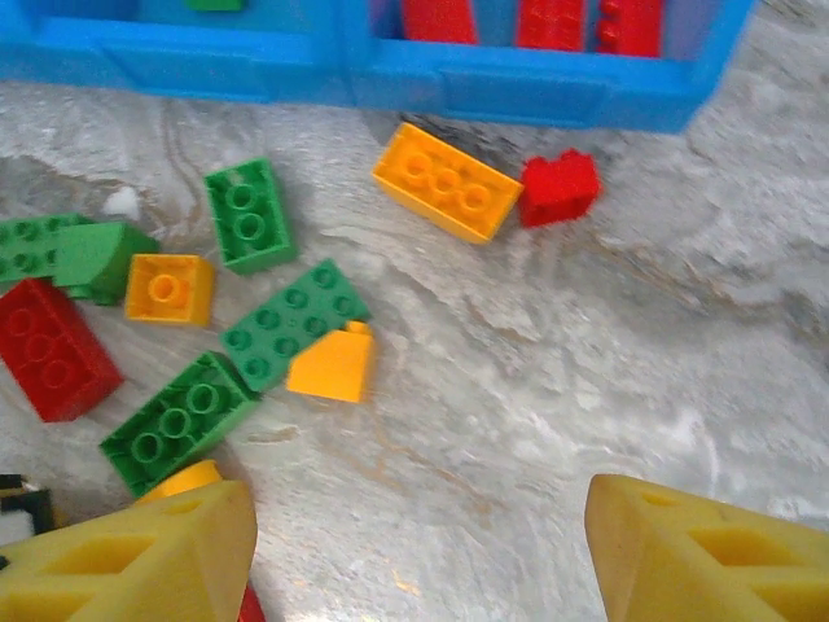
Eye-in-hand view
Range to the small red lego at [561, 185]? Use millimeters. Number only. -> 222
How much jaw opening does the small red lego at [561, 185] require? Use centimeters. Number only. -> 3.5
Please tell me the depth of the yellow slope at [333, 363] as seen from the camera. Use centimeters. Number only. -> 21.3
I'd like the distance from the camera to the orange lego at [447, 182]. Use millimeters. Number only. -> 239
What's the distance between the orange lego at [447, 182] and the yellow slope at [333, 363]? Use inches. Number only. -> 3.9
